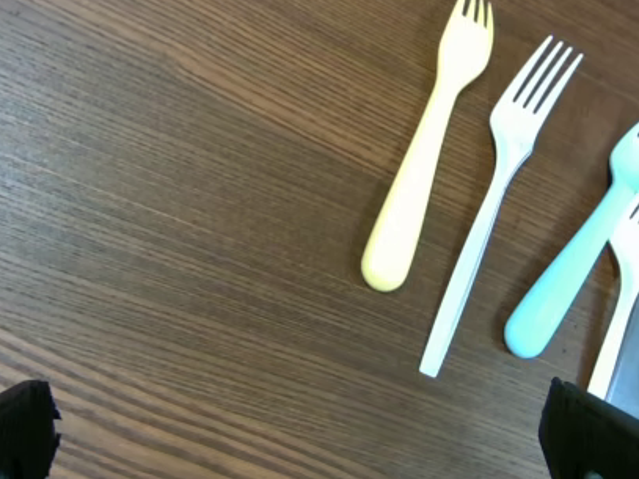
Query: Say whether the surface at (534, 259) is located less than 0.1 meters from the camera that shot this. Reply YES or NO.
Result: NO.
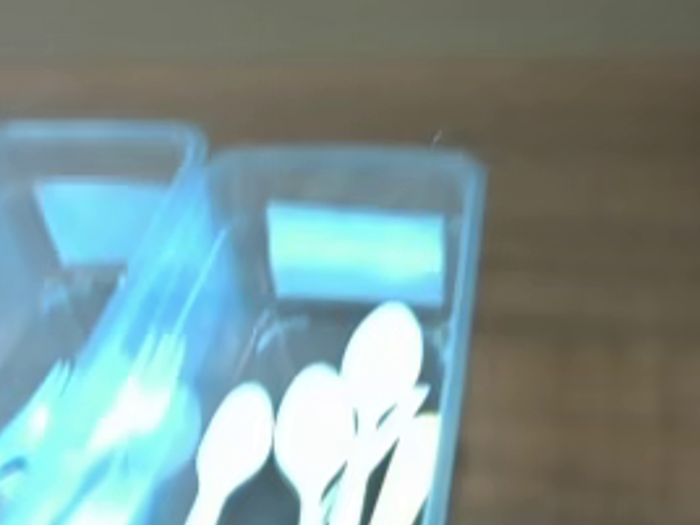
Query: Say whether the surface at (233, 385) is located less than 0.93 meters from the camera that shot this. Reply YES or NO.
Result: YES.
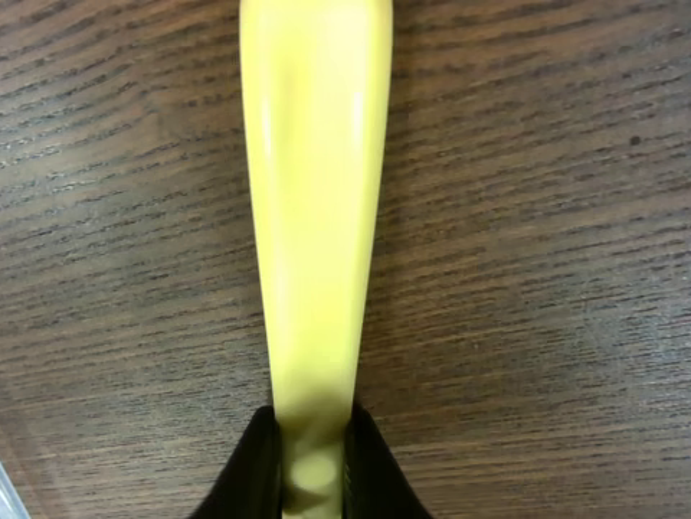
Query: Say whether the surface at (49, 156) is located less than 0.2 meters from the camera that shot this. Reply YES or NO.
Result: YES.
